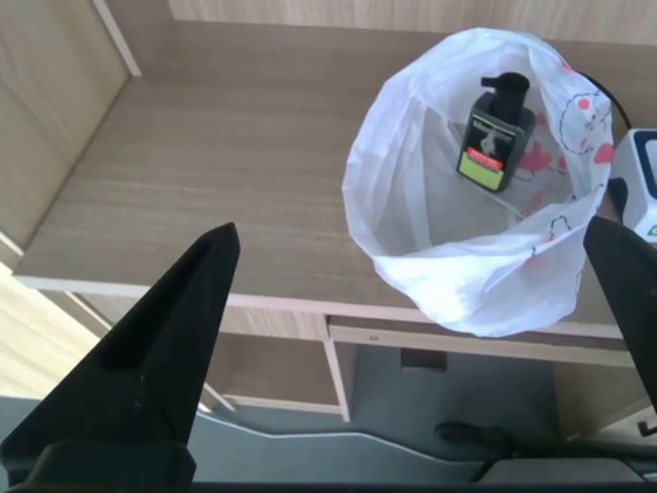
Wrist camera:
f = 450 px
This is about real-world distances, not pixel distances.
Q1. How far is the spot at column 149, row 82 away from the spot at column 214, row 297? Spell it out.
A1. Six hundred eight millimetres

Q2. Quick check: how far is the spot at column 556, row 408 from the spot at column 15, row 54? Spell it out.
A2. One thousand one hundred twenty-four millimetres

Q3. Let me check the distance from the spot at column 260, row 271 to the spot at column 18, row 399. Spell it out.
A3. One thousand forty-six millimetres

